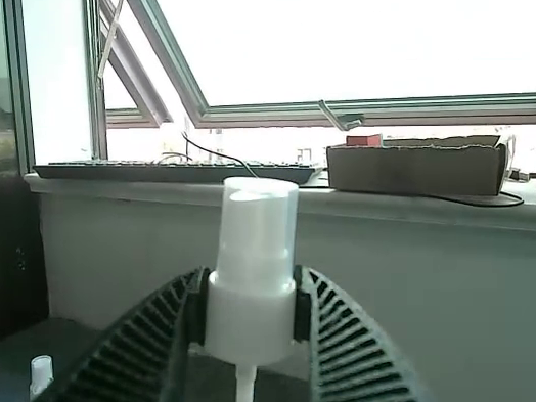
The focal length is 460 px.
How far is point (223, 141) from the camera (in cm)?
112.8
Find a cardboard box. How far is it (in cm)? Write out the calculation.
Position in the image: (458, 165)
Endpoints: (328, 165), (508, 165)
Size in the image = 508 - 328 = 180 px
Physical size ≈ 17.9 cm
Depth = focal length · physical size / size in the image = 460 · 17.9 / 180 = 45.7 cm
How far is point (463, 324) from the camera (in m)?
0.518
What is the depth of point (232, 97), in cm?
107.3
